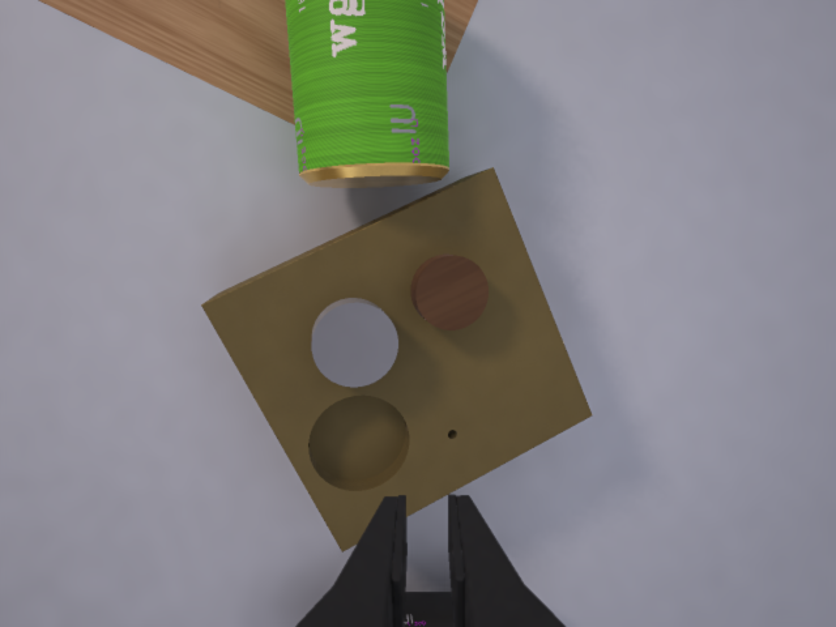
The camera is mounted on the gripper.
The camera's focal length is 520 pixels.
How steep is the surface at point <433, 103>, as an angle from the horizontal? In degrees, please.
~42°
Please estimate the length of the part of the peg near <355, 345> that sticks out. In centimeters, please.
~1.7 cm
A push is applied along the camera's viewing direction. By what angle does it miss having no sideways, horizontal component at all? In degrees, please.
~15°
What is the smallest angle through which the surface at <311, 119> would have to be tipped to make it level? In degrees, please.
~54°
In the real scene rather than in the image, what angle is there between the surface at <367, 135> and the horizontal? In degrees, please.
~11°
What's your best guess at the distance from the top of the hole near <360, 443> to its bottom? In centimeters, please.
~1.2 cm
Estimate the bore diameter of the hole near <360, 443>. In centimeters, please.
~5.2 cm
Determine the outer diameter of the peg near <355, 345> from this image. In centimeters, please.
~4.0 cm
